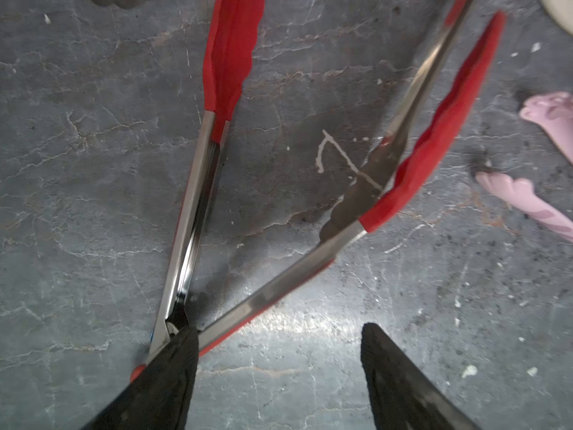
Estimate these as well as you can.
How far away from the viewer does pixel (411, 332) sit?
17.6 cm

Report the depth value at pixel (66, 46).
12.9 cm

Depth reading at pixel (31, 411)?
15.1 cm

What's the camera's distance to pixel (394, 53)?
15.1 cm

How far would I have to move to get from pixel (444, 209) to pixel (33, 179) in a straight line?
25.9 cm

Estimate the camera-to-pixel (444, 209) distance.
16.8 cm

